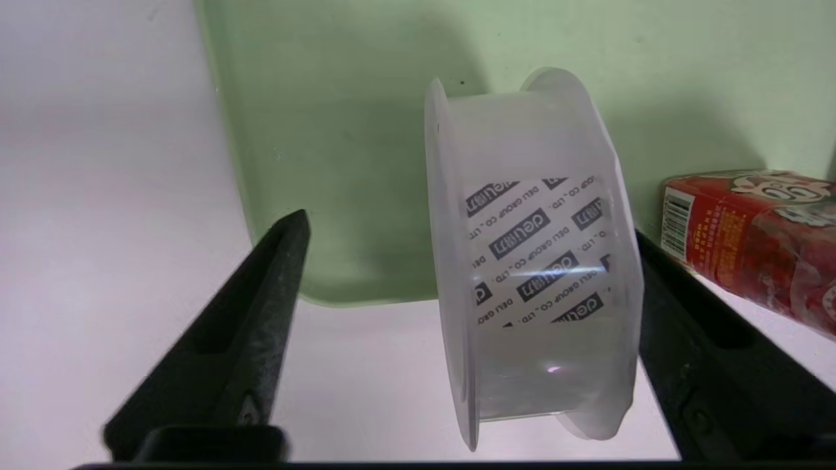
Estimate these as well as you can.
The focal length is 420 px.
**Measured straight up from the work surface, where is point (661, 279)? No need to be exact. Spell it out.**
Ninety millimetres.

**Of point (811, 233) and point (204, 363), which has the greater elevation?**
Point (204, 363).

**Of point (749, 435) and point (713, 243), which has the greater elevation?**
Point (749, 435).

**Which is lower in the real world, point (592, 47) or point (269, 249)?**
Point (592, 47).

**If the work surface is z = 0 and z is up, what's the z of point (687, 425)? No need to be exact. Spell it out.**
One hundred ten millimetres.

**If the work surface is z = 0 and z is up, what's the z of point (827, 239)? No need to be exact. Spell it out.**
Seventy-two millimetres.

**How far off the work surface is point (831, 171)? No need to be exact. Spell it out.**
Zero millimetres.

